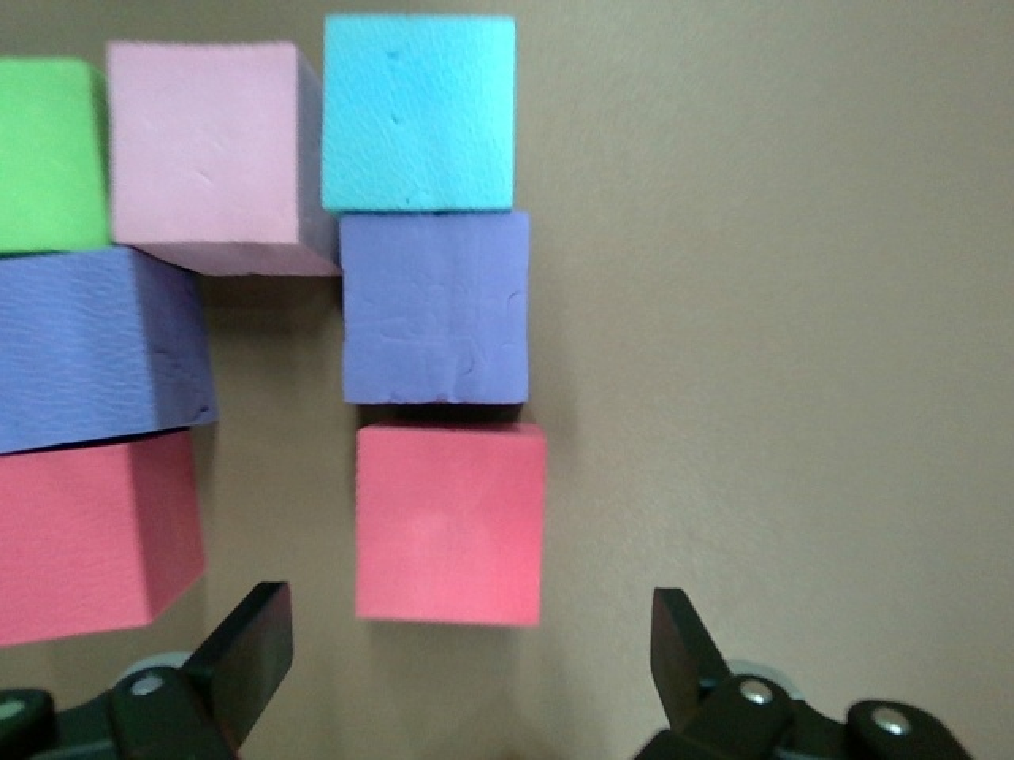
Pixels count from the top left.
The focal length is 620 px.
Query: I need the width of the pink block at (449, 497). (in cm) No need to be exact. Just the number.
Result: 6
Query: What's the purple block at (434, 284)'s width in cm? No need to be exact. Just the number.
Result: 6
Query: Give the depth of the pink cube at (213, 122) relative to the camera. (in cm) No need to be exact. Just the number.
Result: 19
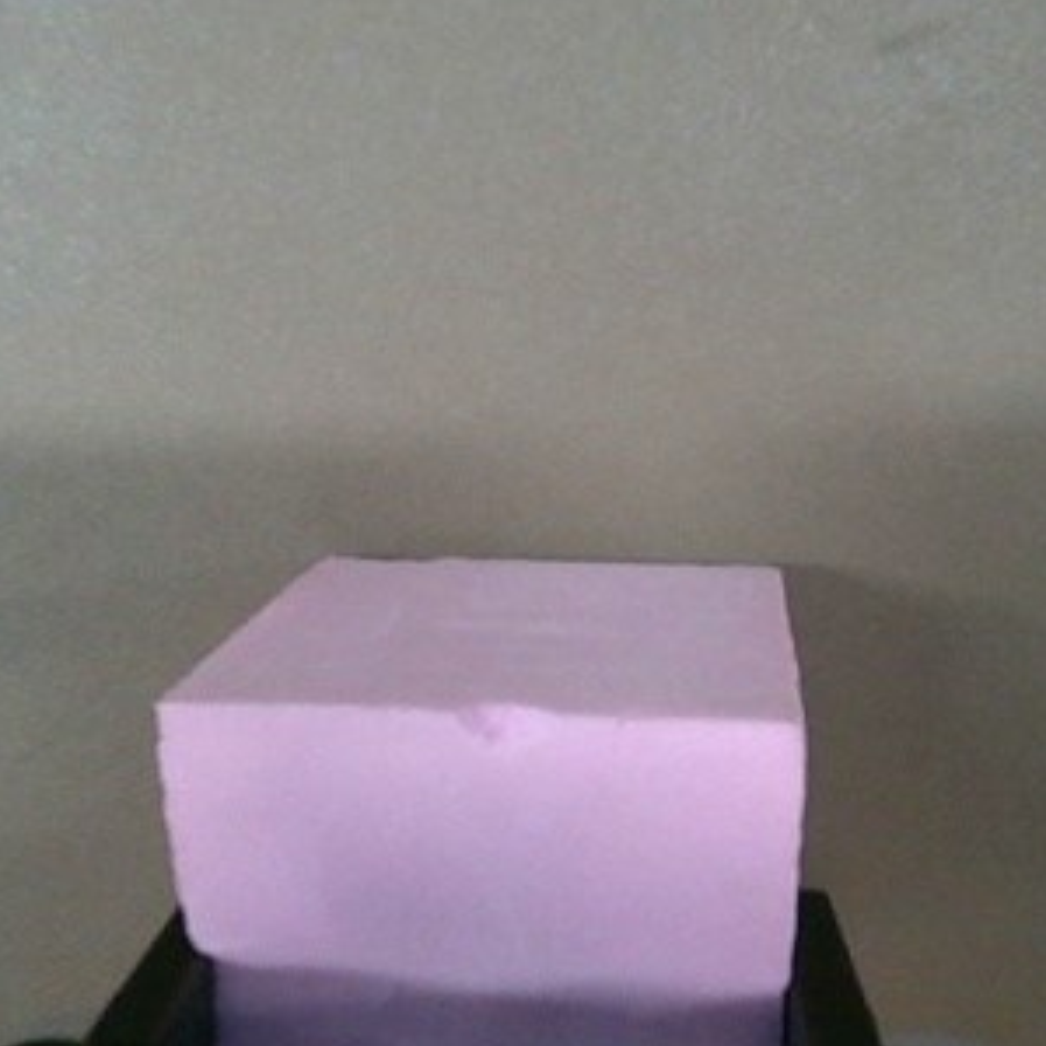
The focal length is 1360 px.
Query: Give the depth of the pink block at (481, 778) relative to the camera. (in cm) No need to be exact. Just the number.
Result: 13
